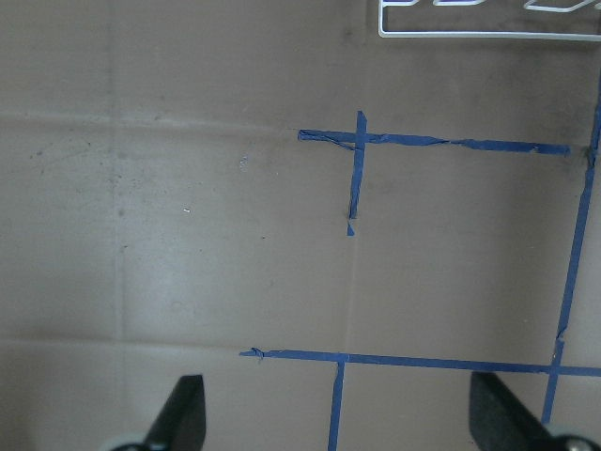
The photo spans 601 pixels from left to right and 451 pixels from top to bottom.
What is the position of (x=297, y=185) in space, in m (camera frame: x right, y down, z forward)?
(-0.006, -0.042, 0.456)

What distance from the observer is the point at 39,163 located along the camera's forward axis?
45.3 cm

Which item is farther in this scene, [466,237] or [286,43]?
[466,237]

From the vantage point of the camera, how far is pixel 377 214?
46.0 centimetres

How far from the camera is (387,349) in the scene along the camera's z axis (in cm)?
48.7

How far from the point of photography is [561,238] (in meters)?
0.46

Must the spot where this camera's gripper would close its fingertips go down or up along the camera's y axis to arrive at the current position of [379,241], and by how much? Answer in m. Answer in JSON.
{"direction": "up", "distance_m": 0.040}

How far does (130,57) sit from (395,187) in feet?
0.97

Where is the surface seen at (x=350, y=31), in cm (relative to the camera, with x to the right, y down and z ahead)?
(4.7, -19.0, 42.8)

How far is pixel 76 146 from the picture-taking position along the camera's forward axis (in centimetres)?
45.0

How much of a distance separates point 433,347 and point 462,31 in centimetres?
33.1

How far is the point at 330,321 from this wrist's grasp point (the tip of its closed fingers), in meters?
0.33

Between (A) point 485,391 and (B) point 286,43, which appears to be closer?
(A) point 485,391

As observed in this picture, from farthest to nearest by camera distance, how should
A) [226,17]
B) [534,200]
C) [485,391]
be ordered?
[534,200], [226,17], [485,391]

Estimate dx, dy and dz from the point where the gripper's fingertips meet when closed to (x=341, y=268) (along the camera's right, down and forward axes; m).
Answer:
(0.030, -0.012, 0.311)

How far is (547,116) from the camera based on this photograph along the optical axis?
44.1 cm

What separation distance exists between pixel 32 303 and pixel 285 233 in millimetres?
291

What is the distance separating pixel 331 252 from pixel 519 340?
0.23 m

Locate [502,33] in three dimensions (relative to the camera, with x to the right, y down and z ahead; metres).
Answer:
(0.195, -0.187, 0.424)

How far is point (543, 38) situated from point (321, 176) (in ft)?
0.84

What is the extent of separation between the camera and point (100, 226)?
46.5 centimetres

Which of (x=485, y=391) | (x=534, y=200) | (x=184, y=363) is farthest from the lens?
(x=184, y=363)

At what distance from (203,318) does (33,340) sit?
7.68 inches

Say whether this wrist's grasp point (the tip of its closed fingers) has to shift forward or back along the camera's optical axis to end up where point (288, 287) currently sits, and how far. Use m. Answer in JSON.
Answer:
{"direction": "forward", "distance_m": 0.315}

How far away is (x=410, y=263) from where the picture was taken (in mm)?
469

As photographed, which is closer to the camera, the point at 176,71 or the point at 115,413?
the point at 176,71

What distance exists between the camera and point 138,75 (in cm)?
43.7
